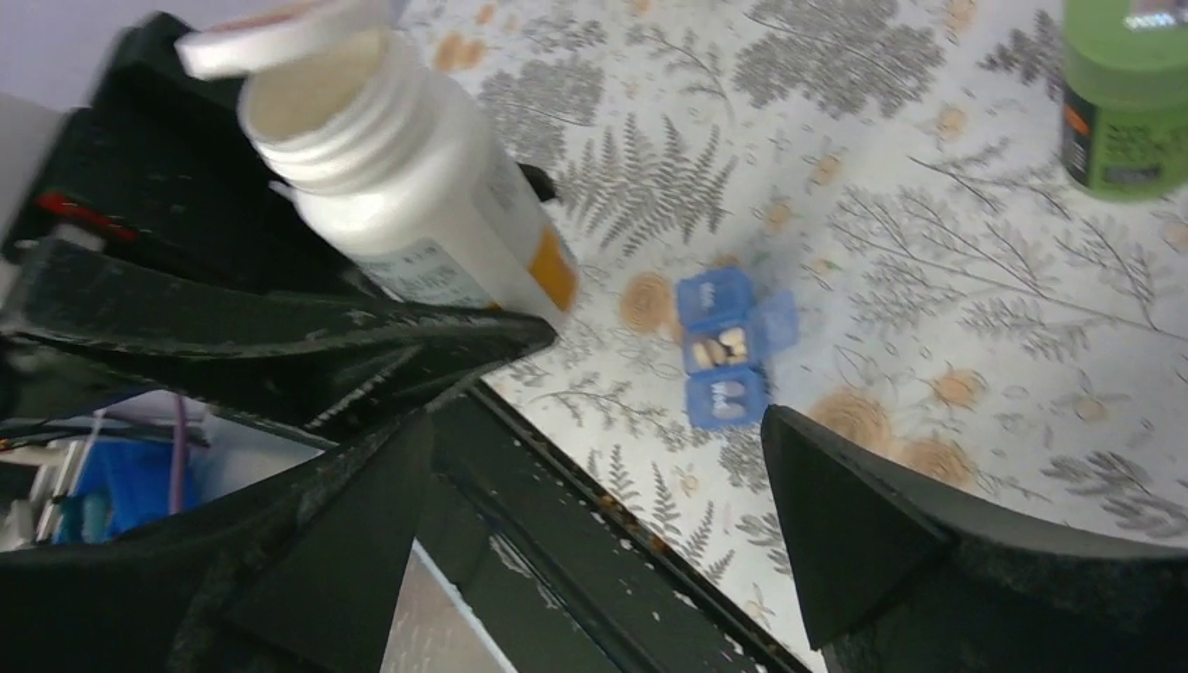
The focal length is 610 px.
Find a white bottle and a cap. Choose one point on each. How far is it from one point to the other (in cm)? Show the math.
White bottle: at (369, 129), depth ~ 12.1 cm
Cap: at (258, 42), depth ~ 10.8 cm
Difference across the image ~ 1.9 cm
Depth difference = 12.1 - 10.8 = 1.3 cm
Total distance = sqrt(difference across the image**2 + depth difference**2) = sqrt(1.9**2 + 1.3**2) = 2.3 cm
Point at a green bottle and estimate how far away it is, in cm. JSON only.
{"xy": [1124, 143], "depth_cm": 20.7}
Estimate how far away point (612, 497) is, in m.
0.380
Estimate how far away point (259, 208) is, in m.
0.189
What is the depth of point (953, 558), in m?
0.069
